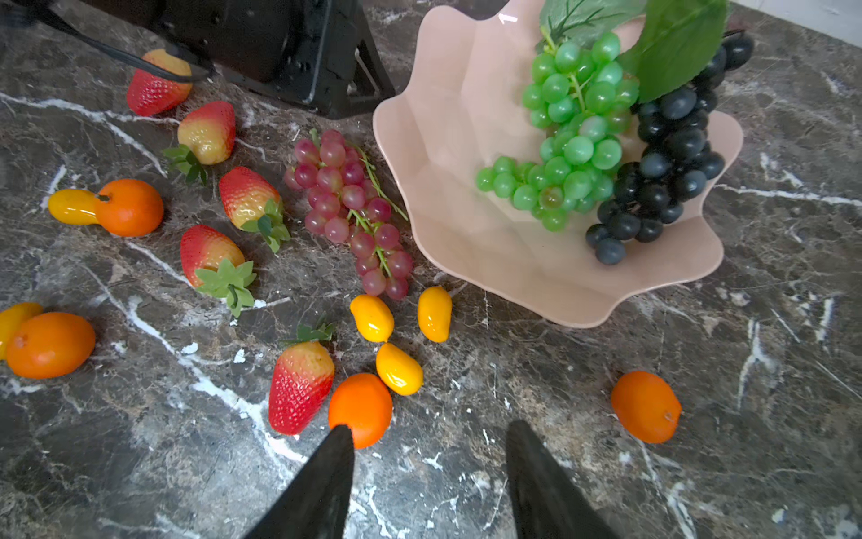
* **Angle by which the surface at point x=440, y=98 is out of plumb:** 48 degrees
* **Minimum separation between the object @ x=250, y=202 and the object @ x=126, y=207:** 5.4 centimeters
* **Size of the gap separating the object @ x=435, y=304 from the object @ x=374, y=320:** 2.0 centimeters
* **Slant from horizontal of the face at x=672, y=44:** 80 degrees
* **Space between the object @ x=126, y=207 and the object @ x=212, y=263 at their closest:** 3.7 centimeters
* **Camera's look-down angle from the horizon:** 76 degrees
